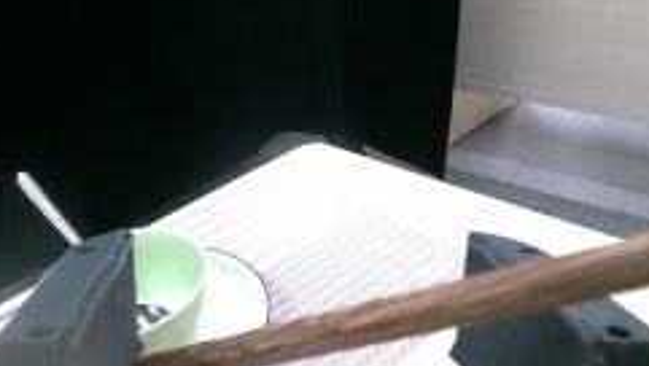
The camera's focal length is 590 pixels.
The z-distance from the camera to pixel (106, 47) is 134.9 cm.
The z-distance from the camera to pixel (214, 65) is 162.2 cm.
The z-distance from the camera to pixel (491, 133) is 212.6 cm.
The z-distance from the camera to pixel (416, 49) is 150.6 cm.
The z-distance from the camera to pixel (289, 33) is 181.0 cm.
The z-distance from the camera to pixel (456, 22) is 140.3 cm.
